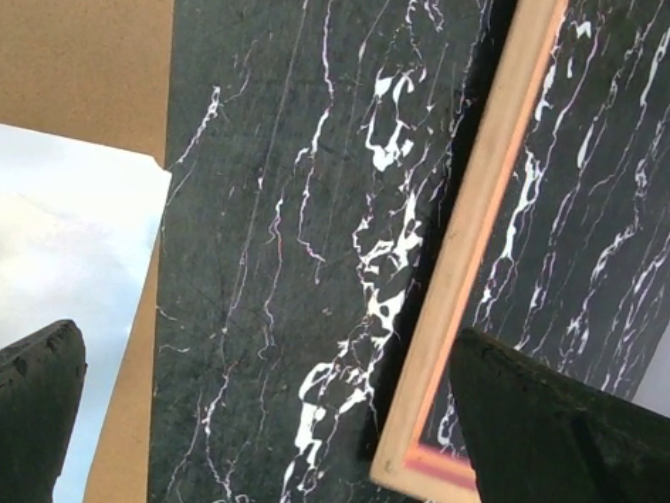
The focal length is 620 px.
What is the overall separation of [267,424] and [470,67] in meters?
0.184

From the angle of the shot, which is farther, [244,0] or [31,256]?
[244,0]

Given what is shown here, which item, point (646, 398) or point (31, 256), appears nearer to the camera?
point (31, 256)

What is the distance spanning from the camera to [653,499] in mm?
73

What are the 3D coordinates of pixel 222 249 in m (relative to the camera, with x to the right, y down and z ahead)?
(-0.041, -0.001, 0.219)

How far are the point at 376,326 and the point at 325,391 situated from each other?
0.133 ft

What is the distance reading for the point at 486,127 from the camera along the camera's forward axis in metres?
0.292

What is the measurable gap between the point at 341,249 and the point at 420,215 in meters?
0.052

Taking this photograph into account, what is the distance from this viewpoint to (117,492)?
22.2 cm

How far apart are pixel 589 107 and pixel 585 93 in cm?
1.3

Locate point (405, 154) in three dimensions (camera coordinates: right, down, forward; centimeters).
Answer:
(3.0, -4.2, 27.2)

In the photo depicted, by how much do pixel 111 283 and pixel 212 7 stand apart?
89mm

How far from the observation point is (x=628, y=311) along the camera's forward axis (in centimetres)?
57.3

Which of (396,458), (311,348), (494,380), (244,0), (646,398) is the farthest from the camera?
(646,398)

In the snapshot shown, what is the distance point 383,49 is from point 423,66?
0.027 meters

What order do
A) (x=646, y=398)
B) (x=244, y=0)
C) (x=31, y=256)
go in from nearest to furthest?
(x=31, y=256) → (x=244, y=0) → (x=646, y=398)

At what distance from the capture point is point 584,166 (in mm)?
398

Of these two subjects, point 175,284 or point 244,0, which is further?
point 175,284

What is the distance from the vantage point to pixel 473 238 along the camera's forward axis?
30.6 cm

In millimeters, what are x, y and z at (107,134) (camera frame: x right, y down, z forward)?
(-65, -33, 169)

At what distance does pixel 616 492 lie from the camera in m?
0.080

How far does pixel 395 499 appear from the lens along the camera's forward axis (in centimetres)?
39.5

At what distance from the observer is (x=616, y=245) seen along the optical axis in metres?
0.488
